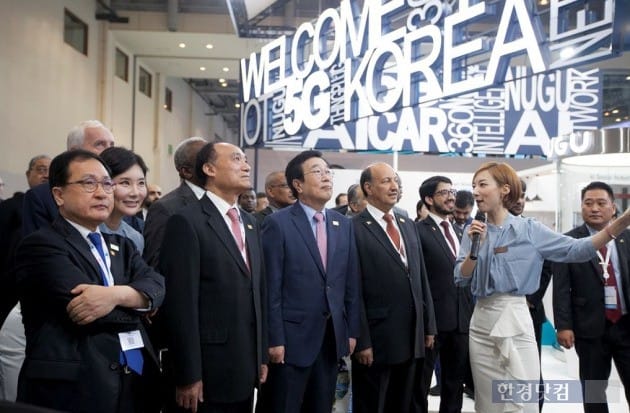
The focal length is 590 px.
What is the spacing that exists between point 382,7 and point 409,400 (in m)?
4.82

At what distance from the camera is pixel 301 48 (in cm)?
824

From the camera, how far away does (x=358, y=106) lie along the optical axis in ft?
23.4

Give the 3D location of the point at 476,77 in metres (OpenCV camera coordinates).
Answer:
(1.50, -1.20, 5.48)

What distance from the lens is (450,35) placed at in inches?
229

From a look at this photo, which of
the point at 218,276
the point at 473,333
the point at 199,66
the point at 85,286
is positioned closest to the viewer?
the point at 85,286

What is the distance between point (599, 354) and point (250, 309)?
2.21m

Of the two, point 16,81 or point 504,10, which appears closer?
point 504,10

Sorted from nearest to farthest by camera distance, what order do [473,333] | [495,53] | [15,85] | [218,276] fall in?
[218,276], [473,333], [495,53], [15,85]

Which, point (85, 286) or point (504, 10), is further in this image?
point (504, 10)

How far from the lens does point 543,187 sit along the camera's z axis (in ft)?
27.5

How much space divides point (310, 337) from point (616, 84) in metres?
13.0

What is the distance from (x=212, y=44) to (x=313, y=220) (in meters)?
10.6

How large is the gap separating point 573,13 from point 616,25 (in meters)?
3.44

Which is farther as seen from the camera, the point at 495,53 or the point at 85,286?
the point at 495,53

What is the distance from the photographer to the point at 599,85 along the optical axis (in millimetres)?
9125

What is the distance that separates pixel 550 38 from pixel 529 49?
0.18 meters

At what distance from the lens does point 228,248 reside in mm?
2514

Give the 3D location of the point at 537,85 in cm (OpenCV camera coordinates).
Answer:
(352, -191, 930)

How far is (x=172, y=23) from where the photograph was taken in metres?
11.8

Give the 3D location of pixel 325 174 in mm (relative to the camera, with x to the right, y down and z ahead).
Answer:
(56, -170, 3121)

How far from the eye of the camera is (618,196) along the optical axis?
20.7ft

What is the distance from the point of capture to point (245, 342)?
2480 mm
